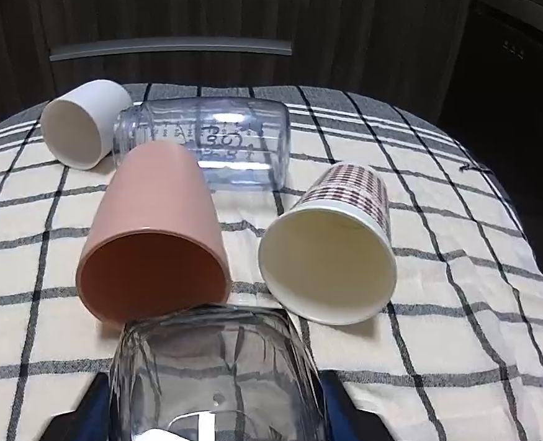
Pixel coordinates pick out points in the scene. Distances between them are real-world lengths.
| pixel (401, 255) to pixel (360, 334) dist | 8.1 centimeters |
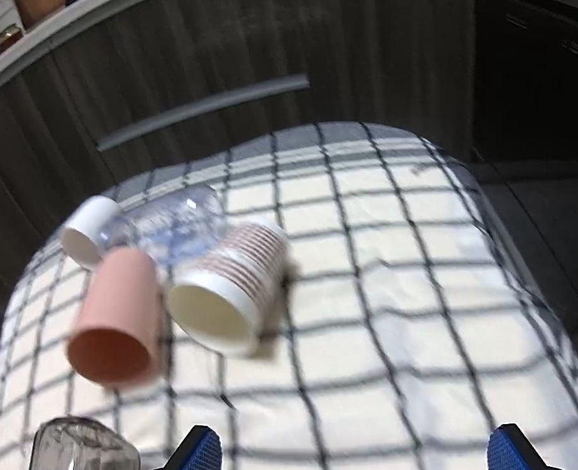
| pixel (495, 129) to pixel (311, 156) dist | 57.8 centimeters |
